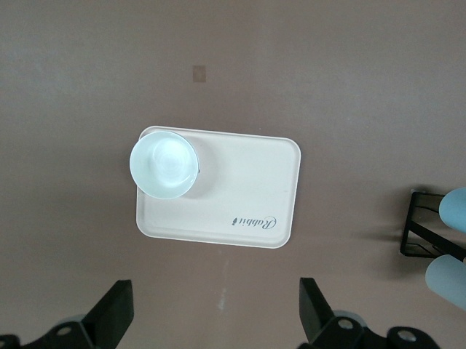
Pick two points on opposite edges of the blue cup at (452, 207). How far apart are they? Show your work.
Real size ≈ 6.0 cm
Edges: (452, 190), (452, 227)
Apparent size = 227 - 190 = 37 px
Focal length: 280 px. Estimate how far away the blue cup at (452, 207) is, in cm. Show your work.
Depth = focal length * real size / apparent size = 280 * 6.0 / 37 = 45.4 cm
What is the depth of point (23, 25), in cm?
50.4
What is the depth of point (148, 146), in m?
0.495
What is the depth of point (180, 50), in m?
0.506
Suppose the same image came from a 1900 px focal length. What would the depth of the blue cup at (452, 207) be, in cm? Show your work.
Depth = focal length * real size / apparent size = 1900 * 6.0 / 37 = 308.1 cm
